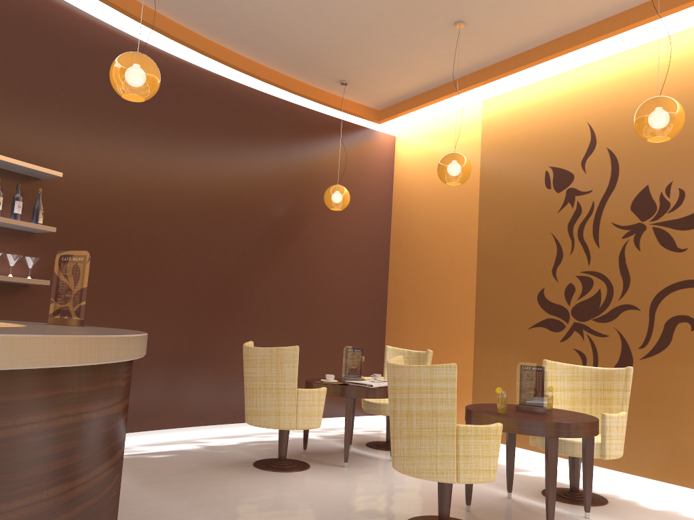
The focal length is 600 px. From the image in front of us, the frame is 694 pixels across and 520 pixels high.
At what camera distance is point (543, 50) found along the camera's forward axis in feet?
18.9

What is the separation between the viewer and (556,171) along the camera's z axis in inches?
236

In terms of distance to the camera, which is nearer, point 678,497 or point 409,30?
point 678,497

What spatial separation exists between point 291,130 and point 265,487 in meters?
4.20

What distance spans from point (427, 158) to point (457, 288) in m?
1.76

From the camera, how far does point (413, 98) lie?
725 centimetres

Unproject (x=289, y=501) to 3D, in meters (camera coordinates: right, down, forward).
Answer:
(-0.38, 1.62, 4.04)

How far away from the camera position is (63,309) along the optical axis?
331 centimetres

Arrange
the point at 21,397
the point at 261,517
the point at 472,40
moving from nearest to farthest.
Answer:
the point at 21,397 → the point at 261,517 → the point at 472,40

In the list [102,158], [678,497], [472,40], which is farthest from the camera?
[472,40]

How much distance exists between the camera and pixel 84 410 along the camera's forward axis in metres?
2.09

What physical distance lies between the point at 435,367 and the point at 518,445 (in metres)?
3.12

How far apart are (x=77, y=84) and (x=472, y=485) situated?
4547 mm

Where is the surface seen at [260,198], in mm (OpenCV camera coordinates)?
(-972, -698, 6762)

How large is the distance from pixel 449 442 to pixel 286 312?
380cm

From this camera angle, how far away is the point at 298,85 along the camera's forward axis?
696 cm

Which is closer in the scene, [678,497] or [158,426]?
[678,497]

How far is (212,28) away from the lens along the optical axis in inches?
230

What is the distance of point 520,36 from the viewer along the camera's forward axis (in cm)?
565

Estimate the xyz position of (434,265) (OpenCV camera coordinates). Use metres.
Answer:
(1.06, 0.07, 7.24)

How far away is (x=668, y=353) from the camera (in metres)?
4.92

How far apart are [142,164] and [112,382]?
3842 mm

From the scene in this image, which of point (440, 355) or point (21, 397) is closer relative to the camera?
point (21, 397)
